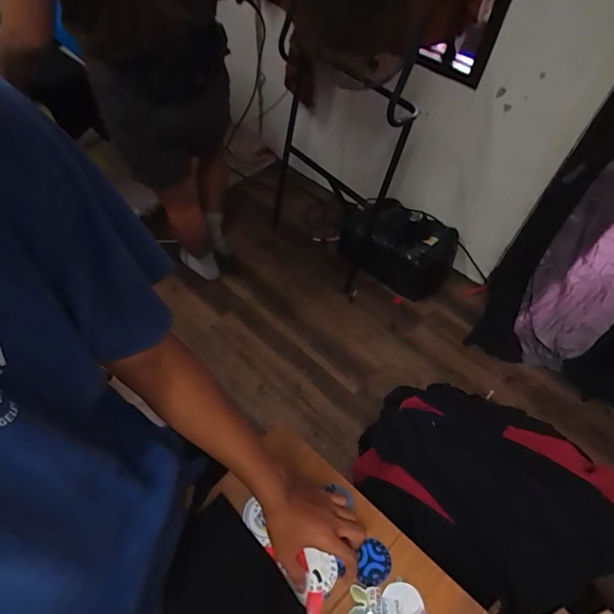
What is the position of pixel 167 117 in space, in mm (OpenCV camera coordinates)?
(-412, -560, 1210)

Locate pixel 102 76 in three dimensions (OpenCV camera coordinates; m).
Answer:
(-0.545, -0.617, 1.092)

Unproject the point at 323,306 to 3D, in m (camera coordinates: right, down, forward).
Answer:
(0.075, -0.004, 1.825)

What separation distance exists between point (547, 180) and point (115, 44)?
148.7cm

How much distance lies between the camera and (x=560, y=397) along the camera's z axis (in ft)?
5.349

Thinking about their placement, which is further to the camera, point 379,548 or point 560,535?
point 560,535

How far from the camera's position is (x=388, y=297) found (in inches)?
73.39

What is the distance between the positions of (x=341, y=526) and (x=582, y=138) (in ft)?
4.806

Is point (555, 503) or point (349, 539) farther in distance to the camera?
point (555, 503)

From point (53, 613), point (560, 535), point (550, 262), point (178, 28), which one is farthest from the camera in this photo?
point (550, 262)

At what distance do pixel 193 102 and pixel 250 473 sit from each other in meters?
1.050

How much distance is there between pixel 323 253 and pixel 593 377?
1.259 meters

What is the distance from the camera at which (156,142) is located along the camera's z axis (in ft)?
4.216

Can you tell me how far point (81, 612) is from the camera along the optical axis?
33.7cm

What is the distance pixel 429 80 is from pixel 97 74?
119.8 centimetres

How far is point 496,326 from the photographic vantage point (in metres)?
1.843

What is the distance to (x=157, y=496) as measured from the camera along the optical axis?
0.438 meters

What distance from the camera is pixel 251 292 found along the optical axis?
1.829 metres

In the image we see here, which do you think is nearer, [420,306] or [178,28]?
[178,28]

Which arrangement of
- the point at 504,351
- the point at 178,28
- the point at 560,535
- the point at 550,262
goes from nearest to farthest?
the point at 560,535
the point at 178,28
the point at 550,262
the point at 504,351

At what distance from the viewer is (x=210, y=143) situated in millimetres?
1290

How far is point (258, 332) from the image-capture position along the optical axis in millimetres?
1717

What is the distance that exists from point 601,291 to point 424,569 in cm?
146.6
